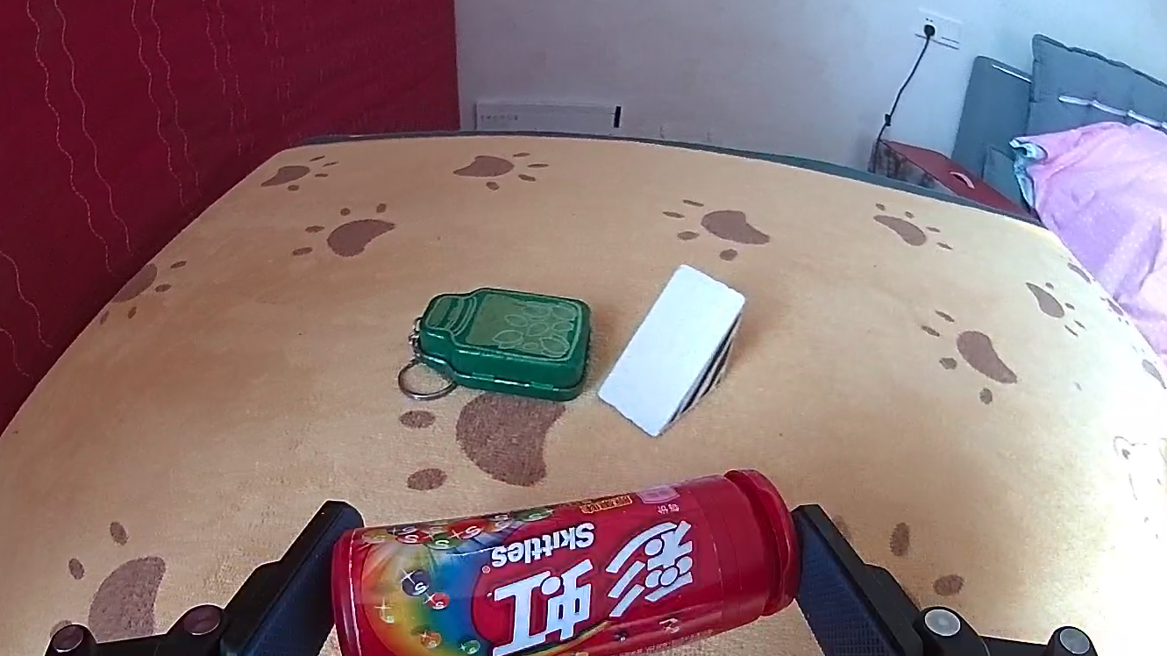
est. length of the white card box at 671,348 (centimeters): 5.9
range to the paw-print cloth at 219,427 (centimeters): 18.0
the white card box at 671,348 width (centimeters): 3.4
the white card box at 671,348 distance from lens (centimeters): 19.0
